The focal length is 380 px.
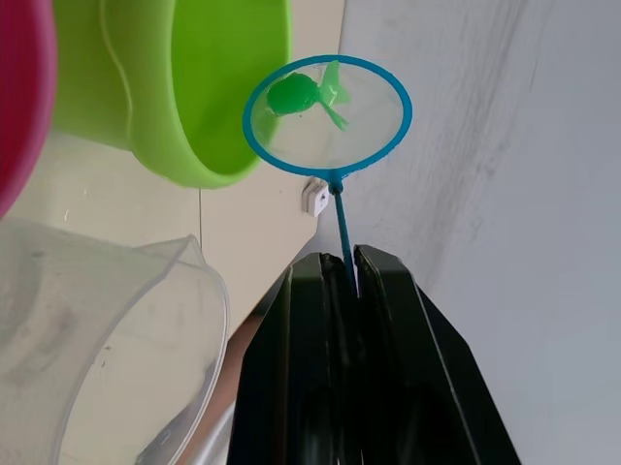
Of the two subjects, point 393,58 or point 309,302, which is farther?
point 393,58

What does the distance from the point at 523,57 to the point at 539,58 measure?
0.068 ft

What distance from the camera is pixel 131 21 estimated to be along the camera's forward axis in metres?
0.120

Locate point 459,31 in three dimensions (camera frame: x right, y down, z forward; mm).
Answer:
(213, -286, 537)

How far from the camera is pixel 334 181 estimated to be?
160 millimetres

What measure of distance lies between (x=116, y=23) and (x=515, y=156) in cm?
60.9

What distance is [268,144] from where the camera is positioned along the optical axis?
161 millimetres

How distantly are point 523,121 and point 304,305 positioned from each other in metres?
0.617

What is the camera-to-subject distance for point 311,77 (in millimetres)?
184

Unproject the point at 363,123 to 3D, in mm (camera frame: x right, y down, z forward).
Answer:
(23, -48, 168)

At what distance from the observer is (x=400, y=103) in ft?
0.567

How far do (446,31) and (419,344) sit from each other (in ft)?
1.966

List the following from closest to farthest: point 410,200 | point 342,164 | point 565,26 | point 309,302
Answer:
point 309,302
point 342,164
point 565,26
point 410,200

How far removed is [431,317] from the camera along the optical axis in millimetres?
67

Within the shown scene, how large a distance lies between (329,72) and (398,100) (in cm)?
3.6

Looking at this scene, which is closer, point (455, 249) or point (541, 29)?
point (541, 29)

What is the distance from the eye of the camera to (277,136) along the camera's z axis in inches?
6.48

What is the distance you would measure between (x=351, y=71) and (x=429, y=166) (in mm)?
502

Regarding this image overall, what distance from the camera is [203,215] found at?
0.347 m

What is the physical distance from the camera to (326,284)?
0.249 ft

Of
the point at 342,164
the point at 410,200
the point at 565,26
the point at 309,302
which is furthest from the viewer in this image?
the point at 410,200

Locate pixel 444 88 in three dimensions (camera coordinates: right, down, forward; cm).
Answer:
(20.7, -21.9, 58.1)

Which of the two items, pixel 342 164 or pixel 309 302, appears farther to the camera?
pixel 342 164
